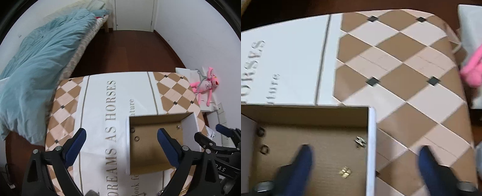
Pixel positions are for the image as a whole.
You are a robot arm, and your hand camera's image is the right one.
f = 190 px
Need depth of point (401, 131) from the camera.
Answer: 22.5cm
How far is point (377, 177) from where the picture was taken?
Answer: 20.7cm
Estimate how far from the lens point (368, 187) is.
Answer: 14.0cm
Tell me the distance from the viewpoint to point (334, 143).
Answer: 22.6cm
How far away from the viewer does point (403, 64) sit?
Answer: 26.1cm
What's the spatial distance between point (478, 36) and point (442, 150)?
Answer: 53.4cm
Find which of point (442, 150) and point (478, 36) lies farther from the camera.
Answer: point (478, 36)
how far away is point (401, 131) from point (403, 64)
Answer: 9.4cm
